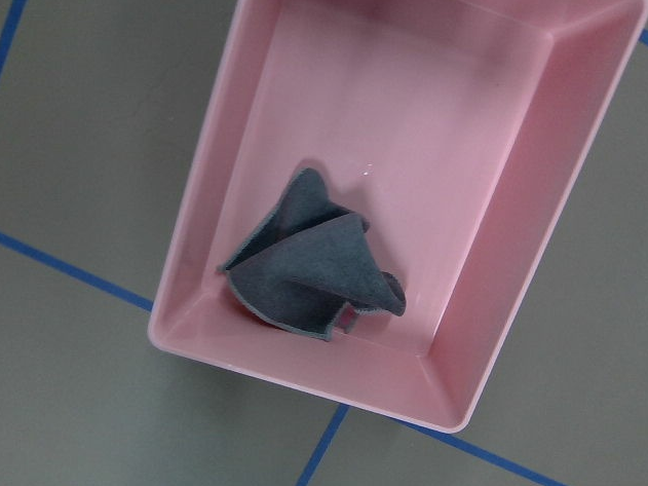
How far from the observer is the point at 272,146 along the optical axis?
1.335 feet

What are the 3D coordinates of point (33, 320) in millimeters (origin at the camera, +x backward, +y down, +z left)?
(-441, 72, 270)

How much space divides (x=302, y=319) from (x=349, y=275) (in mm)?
69

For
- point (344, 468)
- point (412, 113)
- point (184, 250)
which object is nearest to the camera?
point (184, 250)

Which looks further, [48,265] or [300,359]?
[48,265]

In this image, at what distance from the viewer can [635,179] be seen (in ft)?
1.366

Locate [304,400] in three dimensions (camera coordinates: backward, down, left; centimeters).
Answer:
(-45.9, 15.2, 1.9)

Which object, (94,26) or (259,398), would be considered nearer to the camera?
(94,26)

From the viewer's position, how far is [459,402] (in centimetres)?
36.4

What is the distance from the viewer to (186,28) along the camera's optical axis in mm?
389

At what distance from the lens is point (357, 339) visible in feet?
1.449

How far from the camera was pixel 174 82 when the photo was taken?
398 millimetres

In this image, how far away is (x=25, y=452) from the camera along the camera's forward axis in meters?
0.471

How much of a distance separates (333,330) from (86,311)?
228mm

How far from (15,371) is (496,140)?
491 mm

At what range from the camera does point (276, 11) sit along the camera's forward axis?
14.63 inches

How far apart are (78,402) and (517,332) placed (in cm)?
42.4

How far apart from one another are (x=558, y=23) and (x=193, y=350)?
0.375m

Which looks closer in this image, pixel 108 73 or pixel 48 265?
pixel 108 73

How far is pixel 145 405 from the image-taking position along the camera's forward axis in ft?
1.508

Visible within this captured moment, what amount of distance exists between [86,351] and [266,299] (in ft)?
0.634

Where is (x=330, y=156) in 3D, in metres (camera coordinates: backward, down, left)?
(-0.409, -0.074, -0.005)

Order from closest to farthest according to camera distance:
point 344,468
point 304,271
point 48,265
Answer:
point 304,271, point 48,265, point 344,468
